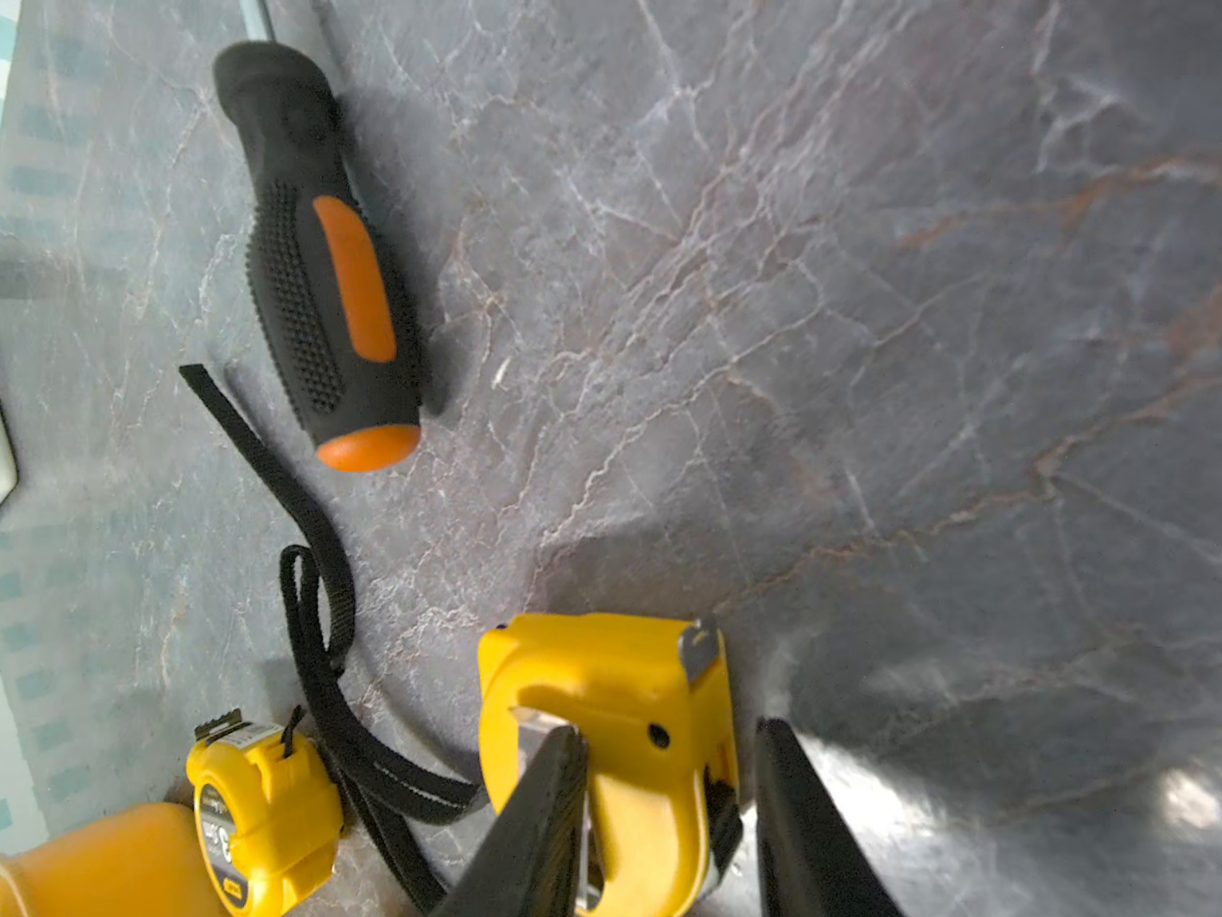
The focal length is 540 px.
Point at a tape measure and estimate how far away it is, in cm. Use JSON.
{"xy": [265, 792], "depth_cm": 17.8}
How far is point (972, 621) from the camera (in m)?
0.083
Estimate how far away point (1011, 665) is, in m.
0.081
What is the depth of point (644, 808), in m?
0.094
